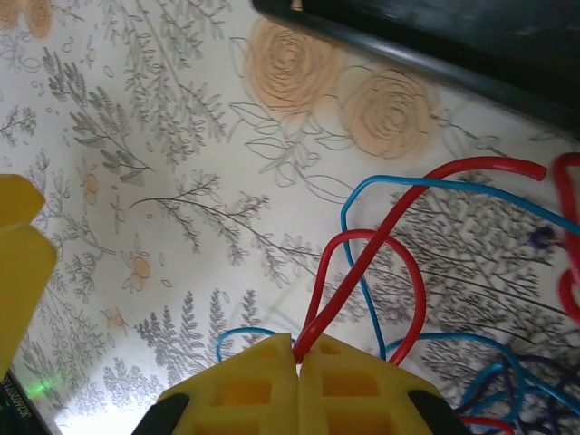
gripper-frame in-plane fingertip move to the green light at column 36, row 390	20 cm left, then 17 cm down
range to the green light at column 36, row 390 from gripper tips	29 cm
